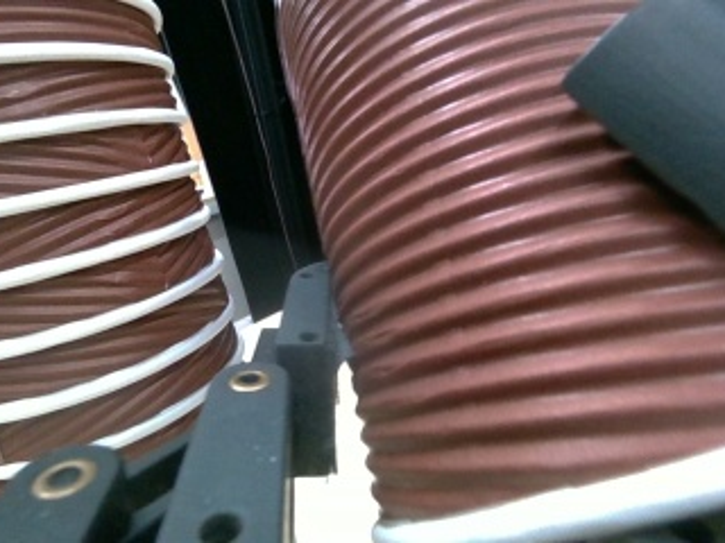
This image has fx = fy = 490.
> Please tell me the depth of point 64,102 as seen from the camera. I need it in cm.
10.9 centimetres
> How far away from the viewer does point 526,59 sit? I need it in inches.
2.4 inches
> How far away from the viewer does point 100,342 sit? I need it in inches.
4.4 inches
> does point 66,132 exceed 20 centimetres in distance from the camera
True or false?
false
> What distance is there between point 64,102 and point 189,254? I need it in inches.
1.8 inches
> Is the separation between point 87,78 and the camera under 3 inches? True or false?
false
